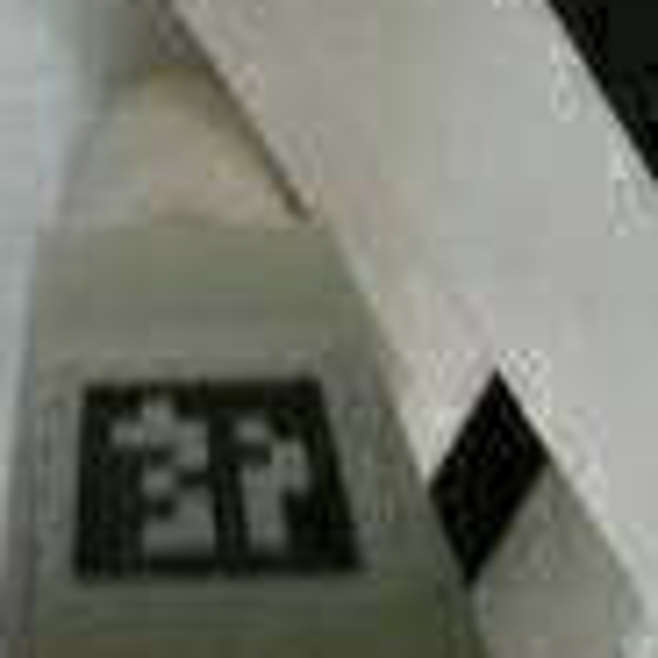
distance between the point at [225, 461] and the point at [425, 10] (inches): 2
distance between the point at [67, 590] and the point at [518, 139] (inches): 3
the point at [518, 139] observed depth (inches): 5
